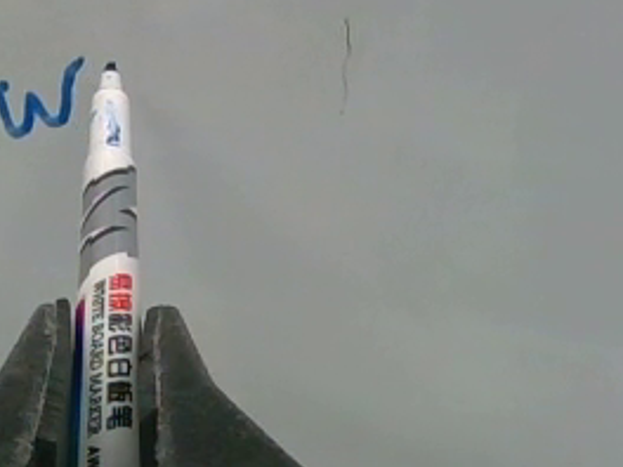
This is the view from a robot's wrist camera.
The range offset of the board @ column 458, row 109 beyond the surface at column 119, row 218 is 4.8 centimeters.
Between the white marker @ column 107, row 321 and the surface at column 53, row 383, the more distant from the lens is the white marker @ column 107, row 321.
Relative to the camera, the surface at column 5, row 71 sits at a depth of 20.6 centimeters.
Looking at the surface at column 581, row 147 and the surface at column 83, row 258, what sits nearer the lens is the surface at column 83, row 258.
